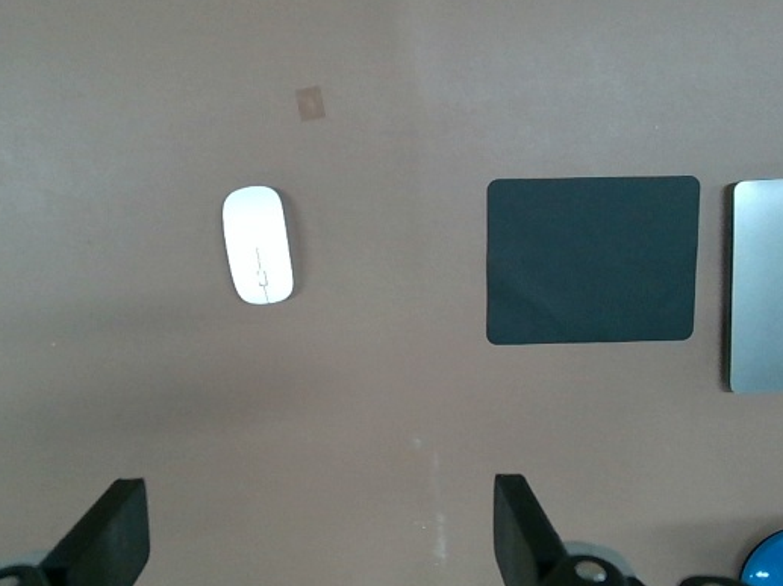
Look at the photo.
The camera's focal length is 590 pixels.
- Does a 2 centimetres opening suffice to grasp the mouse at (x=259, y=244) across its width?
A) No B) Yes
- A) No
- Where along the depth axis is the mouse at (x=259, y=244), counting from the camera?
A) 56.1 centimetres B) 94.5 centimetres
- A) 56.1 centimetres
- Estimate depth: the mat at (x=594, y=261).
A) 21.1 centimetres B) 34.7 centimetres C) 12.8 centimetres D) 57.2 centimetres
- D) 57.2 centimetres
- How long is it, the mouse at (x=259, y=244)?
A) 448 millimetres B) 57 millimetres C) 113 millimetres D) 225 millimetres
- C) 113 millimetres
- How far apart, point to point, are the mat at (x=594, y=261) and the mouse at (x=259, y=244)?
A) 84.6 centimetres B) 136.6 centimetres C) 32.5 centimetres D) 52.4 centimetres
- C) 32.5 centimetres
